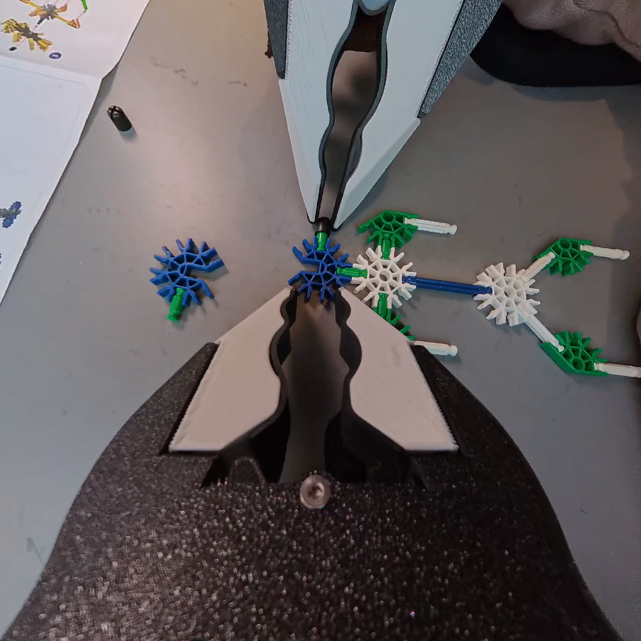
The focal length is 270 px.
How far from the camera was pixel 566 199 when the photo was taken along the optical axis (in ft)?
0.610

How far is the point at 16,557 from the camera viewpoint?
11.8 centimetres

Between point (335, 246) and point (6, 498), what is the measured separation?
0.647 ft

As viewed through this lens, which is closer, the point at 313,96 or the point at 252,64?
the point at 313,96

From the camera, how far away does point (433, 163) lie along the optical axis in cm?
18.3

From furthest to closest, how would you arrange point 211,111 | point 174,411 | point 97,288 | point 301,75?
1. point 211,111
2. point 97,288
3. point 301,75
4. point 174,411

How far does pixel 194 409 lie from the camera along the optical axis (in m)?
0.072

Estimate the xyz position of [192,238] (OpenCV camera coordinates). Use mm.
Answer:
(-74, -47, 157)

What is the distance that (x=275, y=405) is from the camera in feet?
0.241

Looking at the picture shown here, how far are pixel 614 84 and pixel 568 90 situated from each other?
0.040 meters

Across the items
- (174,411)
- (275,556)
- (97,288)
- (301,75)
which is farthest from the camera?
(97,288)

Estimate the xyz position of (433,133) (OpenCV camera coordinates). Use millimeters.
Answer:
(78, -130, 188)

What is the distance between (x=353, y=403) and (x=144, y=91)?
0.231 m

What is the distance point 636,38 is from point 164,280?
33.8 centimetres

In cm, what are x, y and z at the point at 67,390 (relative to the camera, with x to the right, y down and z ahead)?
(-12.5, 3.5, 13.4)

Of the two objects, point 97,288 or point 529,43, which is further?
point 529,43

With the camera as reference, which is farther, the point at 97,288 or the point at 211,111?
the point at 211,111

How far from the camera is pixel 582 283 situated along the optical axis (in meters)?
0.173

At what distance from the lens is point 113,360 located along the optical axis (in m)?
0.139

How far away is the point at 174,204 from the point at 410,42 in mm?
139

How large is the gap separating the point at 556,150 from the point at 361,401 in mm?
245

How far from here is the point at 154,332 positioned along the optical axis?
144 mm

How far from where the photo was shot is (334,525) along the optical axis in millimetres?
48
